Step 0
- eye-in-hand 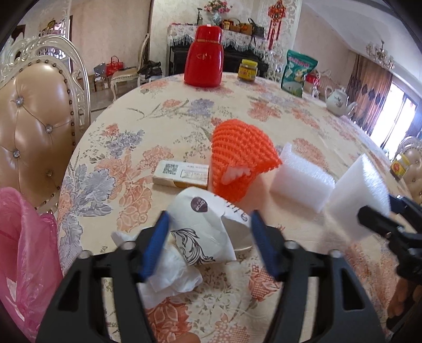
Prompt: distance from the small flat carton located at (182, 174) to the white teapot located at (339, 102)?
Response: roughly 0.889 m

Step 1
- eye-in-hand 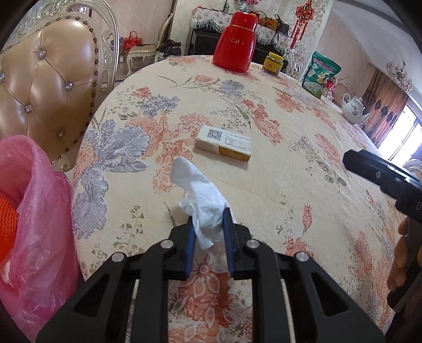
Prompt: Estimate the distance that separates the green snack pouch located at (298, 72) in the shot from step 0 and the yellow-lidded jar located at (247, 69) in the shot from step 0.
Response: roughly 0.268 m

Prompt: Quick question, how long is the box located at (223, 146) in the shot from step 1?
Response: roughly 0.065 m

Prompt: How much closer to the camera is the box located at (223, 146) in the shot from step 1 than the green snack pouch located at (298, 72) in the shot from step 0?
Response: 0.422 m

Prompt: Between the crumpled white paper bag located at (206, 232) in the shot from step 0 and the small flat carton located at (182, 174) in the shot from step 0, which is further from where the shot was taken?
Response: the small flat carton

